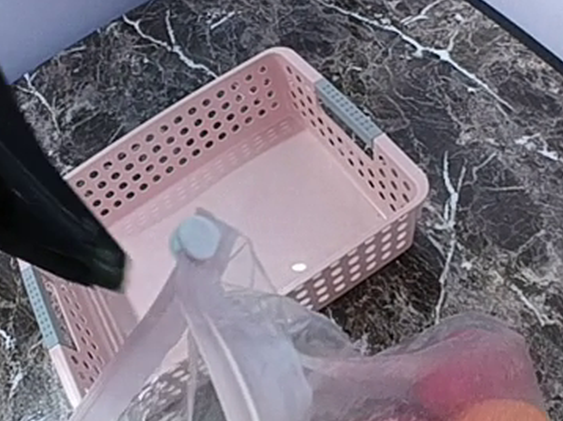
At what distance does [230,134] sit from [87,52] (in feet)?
0.99

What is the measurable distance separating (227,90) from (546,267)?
12.33 inches

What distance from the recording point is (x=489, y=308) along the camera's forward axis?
396 millimetres

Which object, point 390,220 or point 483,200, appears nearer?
point 390,220

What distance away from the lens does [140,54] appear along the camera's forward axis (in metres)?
0.65

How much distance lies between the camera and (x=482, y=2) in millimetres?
594

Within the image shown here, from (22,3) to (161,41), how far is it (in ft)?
0.72

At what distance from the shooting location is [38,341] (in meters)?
0.46

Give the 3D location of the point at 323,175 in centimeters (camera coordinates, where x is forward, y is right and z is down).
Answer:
(48.9, 3.8, -3.2)

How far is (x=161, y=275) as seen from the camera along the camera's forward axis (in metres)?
0.46

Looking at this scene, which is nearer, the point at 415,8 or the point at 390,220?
the point at 390,220

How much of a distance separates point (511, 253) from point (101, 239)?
37.6 cm

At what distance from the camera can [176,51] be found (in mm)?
630

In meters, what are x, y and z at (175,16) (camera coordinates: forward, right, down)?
(0.671, -0.137, -0.257)

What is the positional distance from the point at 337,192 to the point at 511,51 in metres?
0.26

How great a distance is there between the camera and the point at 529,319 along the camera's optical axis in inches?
15.13

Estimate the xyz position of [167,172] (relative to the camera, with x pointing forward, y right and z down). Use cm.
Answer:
(49.8, -10.7, -3.7)

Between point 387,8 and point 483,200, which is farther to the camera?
point 387,8

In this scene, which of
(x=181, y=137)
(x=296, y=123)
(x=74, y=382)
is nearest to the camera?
(x=74, y=382)

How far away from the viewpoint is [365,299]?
422 mm

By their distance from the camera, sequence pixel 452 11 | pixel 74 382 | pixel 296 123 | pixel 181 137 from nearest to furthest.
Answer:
1. pixel 74 382
2. pixel 181 137
3. pixel 296 123
4. pixel 452 11

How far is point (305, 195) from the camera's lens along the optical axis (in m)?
0.48

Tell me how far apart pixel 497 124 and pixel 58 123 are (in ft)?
1.61
